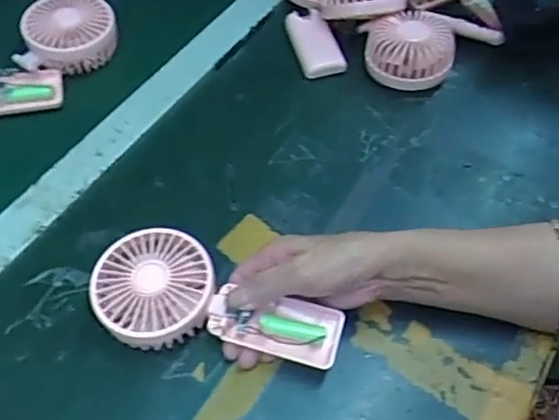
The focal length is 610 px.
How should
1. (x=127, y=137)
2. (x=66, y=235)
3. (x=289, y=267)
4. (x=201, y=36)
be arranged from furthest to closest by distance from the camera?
(x=201, y=36), (x=127, y=137), (x=66, y=235), (x=289, y=267)

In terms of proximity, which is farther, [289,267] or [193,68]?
[193,68]

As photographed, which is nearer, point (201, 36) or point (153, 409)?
point (153, 409)

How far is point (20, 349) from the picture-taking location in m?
0.455

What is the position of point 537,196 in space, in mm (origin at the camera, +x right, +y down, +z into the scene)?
(238, -12, 558)

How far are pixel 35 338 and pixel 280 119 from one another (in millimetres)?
295

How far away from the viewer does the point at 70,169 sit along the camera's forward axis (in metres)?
0.549

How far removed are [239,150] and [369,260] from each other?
0.200 m

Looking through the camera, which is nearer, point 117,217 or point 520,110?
point 117,217

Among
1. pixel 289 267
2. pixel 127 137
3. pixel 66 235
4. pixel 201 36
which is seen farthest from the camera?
pixel 201 36

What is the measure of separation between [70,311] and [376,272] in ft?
0.781

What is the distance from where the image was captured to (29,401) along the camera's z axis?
0.434m

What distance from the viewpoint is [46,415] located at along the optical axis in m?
0.429

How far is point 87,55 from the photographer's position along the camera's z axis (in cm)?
60.7

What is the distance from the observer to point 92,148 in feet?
1.837

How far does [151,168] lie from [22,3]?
0.317 m

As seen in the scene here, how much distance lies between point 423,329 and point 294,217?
0.144m

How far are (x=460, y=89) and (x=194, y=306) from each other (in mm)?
376

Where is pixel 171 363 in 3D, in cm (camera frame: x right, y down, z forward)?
(-8.1, 11.4, 45.3)

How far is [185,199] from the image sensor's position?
0.542 meters

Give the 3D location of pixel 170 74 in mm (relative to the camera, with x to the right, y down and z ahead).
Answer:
(-111, -137, 615)

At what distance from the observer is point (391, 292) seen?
0.446 meters

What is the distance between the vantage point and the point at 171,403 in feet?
1.433
